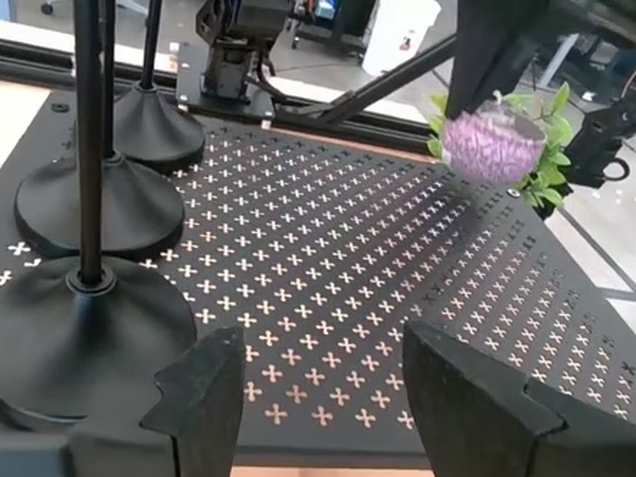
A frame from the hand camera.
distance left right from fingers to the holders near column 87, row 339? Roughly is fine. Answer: Left: 7 centimeters
